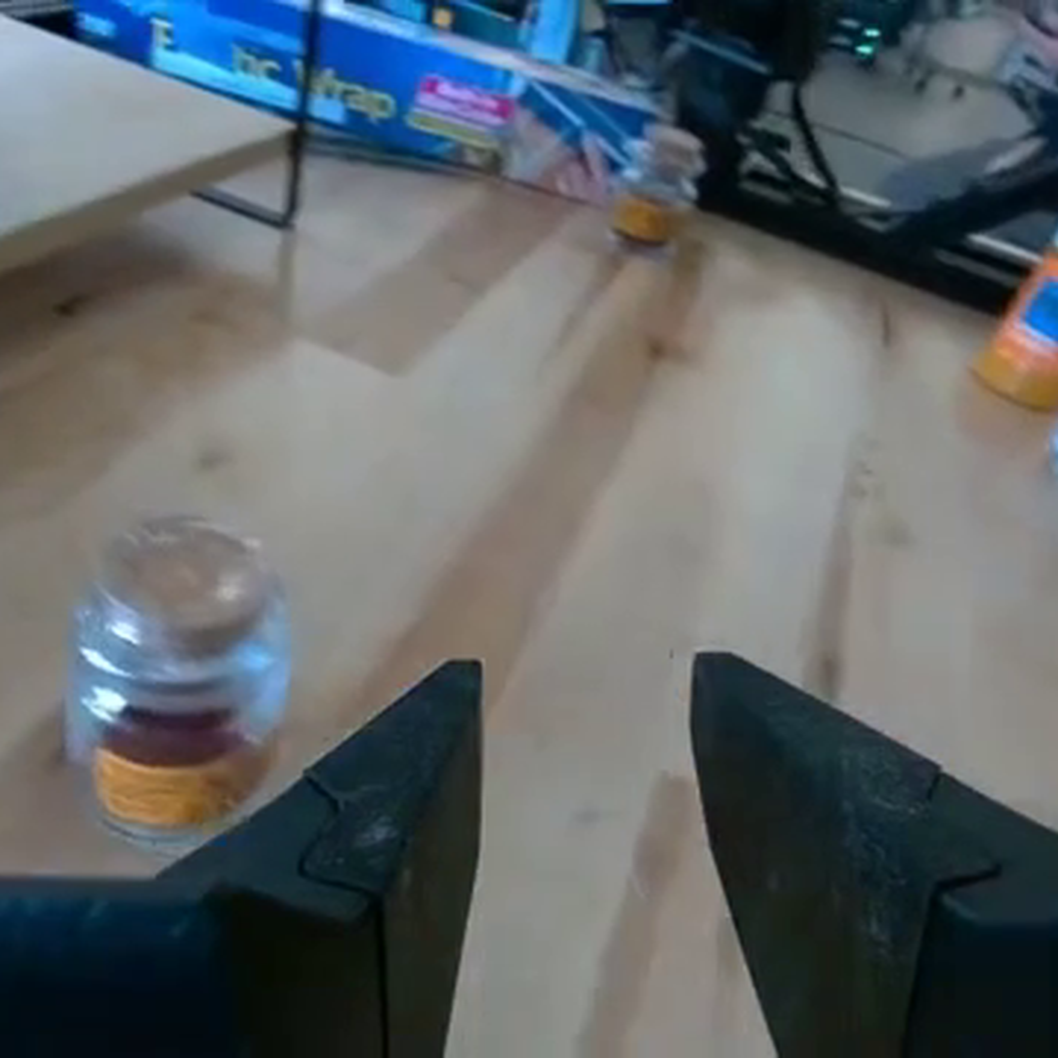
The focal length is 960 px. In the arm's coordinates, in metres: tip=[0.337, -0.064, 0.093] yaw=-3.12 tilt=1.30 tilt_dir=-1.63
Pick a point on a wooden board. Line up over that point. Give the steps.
Wooden board: at (63, 136)
Going straight down, the gripper lands: below the image
Error right in the image ≈ -0.159 m
Error up in the image ≈ 0.286 m
Image right, in the arm's axes = (cos(yaw), sin(yaw)) = (cos(-3.12), sin(-3.12)) = (-1.000, -0.022)
Image up, in the arm's axes = (-sin(yaw), cos(yaw)) = (0.022, -1.000)
Move = error right × image right + error up × image up = -0.159 × (-1.000, -0.022) + 0.286 × (0.022, -1.000) = (0.165, -0.283) m
Target = tip + move = (0.337, -0.064) + (0.165, -0.283) = (0.502, -0.347) m
Length of the move = √(0.165² + (-0.283)²) = 0.328 m
Lined up before the move (within 0.02 m)? 0.328 ≥ 0.02, so no
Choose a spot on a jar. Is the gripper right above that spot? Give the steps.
Jar: at (180, 621)
Going straight down, the gripper lands: below the image
Error right in the image ≈ -0.054 m
Error up in the image ≈ 0.044 m
Image right, in the arm's axes = (cos(yaw), sin(yaw)) = (cos(-3.12), sin(-3.12)) = (-1.000, -0.022)
Image up, in the arm's axes = (-sin(yaw), cos(yaw)) = (0.022, -1.000)
Move = error right × image right + error up × image up = -0.054 × (-1.000, -0.022) + 0.044 × (0.022, -1.000) = (0.055, -0.043) m
Target = tip + move = (0.337, -0.064) + (0.055, -0.043) = (0.392, -0.107) m
Length of the move = √(0.055² + (-0.043)²) = 0.070 m
Lined up (within 0.02 m)? 0.070 ≥ 0.02, so no
